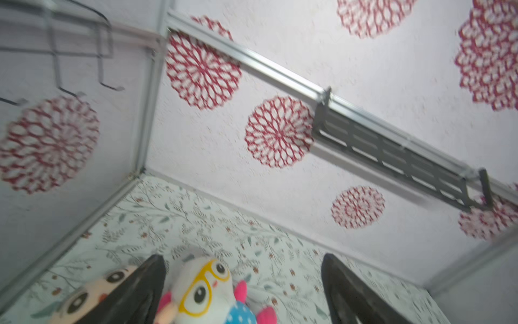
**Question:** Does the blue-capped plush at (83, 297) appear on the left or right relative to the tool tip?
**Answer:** Left

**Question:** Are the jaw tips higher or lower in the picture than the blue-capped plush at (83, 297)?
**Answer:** Higher

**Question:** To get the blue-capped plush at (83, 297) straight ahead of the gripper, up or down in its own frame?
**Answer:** Down

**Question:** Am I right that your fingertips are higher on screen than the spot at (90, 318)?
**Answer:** Yes

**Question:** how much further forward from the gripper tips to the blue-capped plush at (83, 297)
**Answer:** 72 mm

